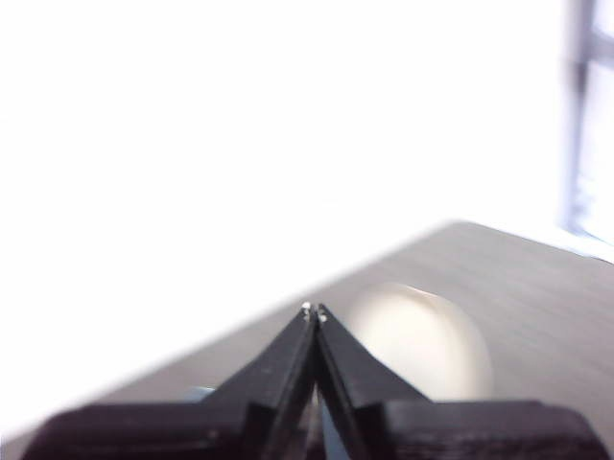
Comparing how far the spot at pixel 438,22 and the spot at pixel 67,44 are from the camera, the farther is the spot at pixel 438,22.
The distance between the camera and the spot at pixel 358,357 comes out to 3.7 inches.
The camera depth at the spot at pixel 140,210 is 28.9 inches.
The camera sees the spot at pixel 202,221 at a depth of 31.7 inches.
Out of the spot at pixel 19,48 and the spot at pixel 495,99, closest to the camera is the spot at pixel 19,48.
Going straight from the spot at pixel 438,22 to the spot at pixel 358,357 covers 43.8 inches.
